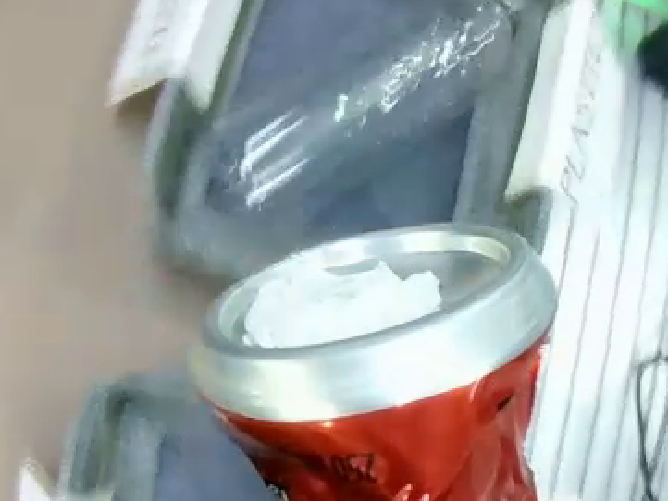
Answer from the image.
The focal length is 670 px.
Q1. If you measured straight from pixel 478,402 to pixel 574,56 with a ruler, what would you get?
a: 30 in
b: 7 in
c: 14 in
A1. c

Q2. Along the viewing direction, how far away is pixel 215,267?
a: 13 in
b: 7 in
A2. a

Q3. Next, the distance between pixel 215,267 and pixel 43,104.
a: 5 in
b: 8 in
A3. b

Q4. Measure the straight-line distance from pixel 91,331 to pixel 339,204.
a: 3 in
b: 7 in
c: 4 in
d: 5 in
A4. b

Q5. What's the depth of pixel 339,204 in this frame?
a: 17 in
b: 37 in
c: 12 in
d: 26 in
A5. a

Q6. Which is the more faraway one, pixel 478,402 or pixel 43,104?
a: pixel 478,402
b: pixel 43,104
A6. b

